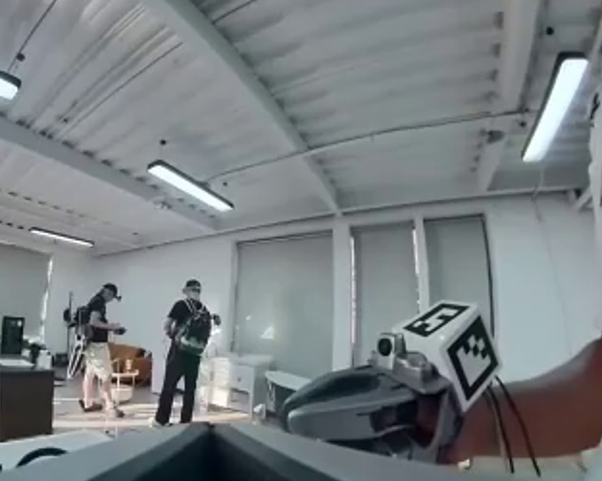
Question: Could you estimate how far pixel (170, 120) is from the camera? No need to be exact.
Answer: Close to 2.3 m.

Question: Could you estimate how far pixel (149, 151) is from the camera? No need to be exact.
Answer: Close to 2.6 m.

Question: Could you estimate how far pixel (233, 264) is from the camera? No need to be exact.
Answer: Close to 4.4 m.

Question: Could you estimate how far pixel (91, 351) is from the camera? No need to be exact.
Answer: Close to 2.6 m.

